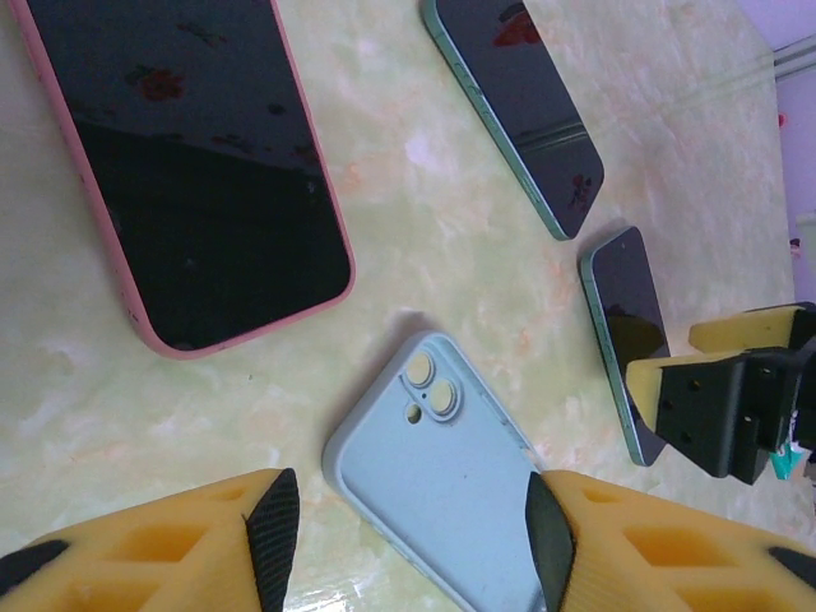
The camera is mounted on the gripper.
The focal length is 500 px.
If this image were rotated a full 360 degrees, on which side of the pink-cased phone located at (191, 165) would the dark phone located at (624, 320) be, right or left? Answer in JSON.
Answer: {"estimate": "right"}
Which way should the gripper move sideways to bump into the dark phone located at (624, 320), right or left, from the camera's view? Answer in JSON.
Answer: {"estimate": "right"}
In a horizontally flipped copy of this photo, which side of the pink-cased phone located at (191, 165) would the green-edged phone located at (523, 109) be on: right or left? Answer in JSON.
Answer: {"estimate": "left"}
